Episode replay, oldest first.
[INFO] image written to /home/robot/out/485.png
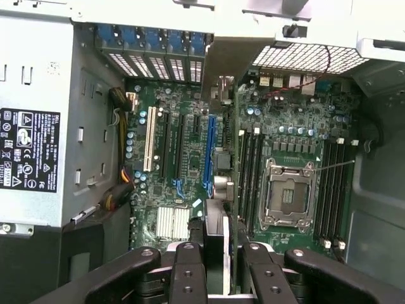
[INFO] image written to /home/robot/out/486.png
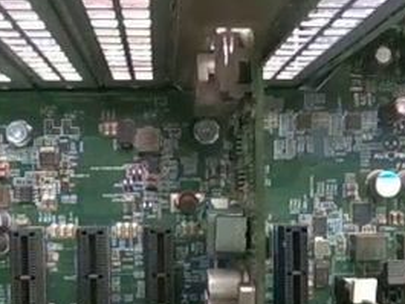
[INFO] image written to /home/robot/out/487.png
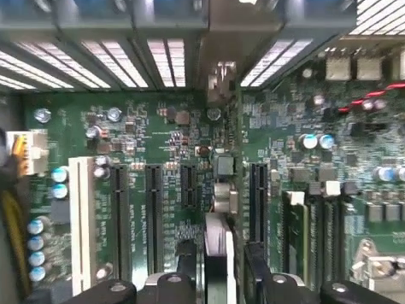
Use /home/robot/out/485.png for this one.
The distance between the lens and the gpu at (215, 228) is 12 centimeters.
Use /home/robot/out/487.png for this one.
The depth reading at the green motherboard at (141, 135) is 20 centimeters.
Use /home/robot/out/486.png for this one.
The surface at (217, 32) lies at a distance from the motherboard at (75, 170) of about 8 centimeters.
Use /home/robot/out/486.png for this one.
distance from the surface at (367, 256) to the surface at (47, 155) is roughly 10 centimeters
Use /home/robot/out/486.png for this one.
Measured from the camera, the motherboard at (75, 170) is 19 centimeters away.
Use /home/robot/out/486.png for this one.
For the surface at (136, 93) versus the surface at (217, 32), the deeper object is the surface at (136, 93).
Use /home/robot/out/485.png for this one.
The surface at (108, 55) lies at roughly 25 centimeters from the camera.
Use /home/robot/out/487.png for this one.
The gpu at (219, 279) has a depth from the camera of 12 centimeters.
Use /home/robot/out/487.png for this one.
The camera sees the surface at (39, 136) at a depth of 18 centimeters.
